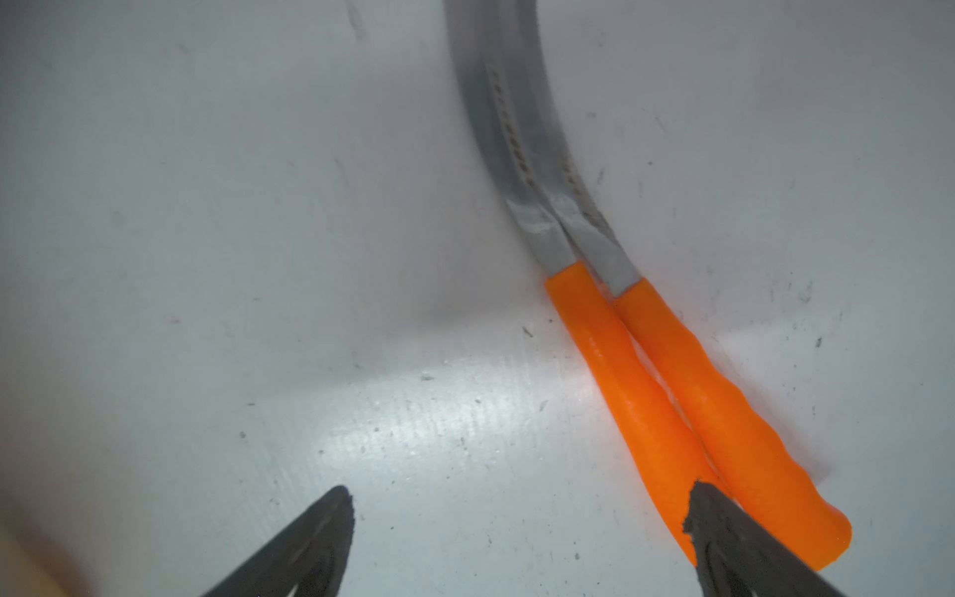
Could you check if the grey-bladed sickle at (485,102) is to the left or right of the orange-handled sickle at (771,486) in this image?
Left
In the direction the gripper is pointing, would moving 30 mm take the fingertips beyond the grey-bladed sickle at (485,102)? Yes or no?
No
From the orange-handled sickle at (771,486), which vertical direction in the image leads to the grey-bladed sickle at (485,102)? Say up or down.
Up
